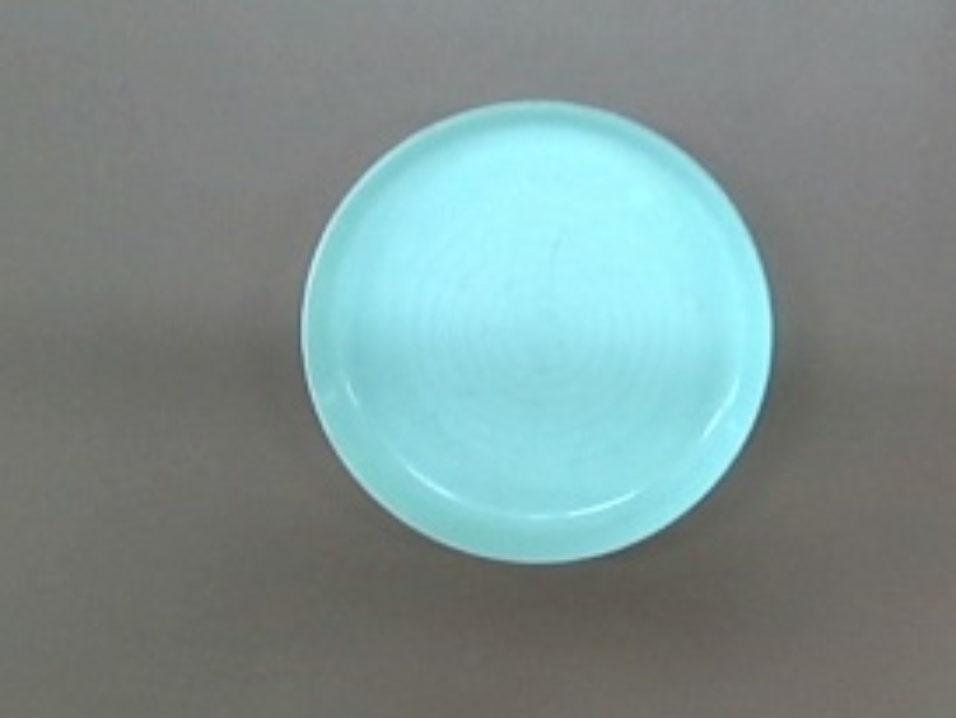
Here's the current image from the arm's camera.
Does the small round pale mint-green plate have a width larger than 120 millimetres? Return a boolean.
true
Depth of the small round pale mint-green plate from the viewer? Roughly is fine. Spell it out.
five hundred forty-nine millimetres
